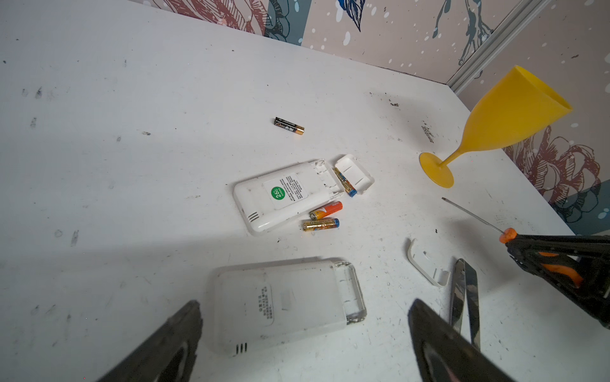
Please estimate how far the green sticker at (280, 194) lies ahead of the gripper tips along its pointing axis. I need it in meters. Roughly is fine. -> 0.14 m along the approach axis.
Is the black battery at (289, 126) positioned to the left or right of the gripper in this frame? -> For the black battery at (289, 126), it's left.
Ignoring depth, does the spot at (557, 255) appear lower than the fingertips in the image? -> Nope.
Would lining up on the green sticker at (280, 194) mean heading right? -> Nope
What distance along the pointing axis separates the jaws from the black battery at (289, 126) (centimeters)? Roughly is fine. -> Estimated 24 cm.
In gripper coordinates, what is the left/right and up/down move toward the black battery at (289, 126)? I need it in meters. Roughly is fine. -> It's 0.02 m to the left and 0.02 m up in the gripper's frame.
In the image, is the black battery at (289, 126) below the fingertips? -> Nope.
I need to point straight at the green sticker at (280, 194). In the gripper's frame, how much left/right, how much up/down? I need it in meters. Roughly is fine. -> To center the green sticker at (280, 194) on the tool axis, the gripper moves 0.02 m to the left and 0.02 m down.
